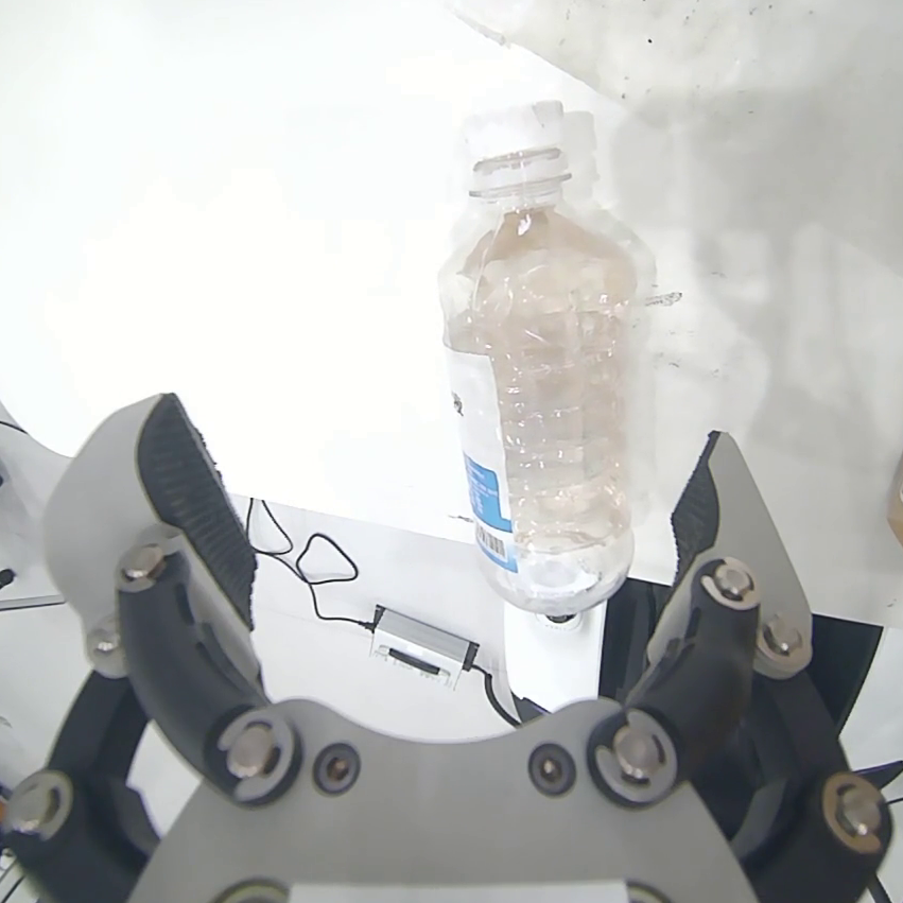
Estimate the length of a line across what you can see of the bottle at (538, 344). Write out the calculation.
Actual size ≈ 18.8 cm
Endpoints: (538, 103), (538, 612)
Size in the image = 612 - 103 = 509 px
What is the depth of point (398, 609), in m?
1.341
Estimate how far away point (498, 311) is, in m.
0.156
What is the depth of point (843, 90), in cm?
14.7
